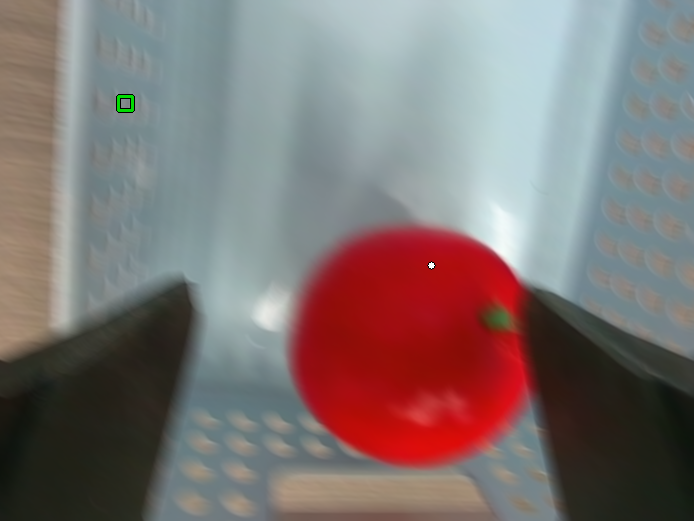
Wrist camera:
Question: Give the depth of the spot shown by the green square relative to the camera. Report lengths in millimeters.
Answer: Estimated at 171 mm.

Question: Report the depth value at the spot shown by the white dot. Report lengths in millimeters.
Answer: 165 mm from the camera.

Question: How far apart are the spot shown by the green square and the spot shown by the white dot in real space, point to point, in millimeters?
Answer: About 107 mm apart.

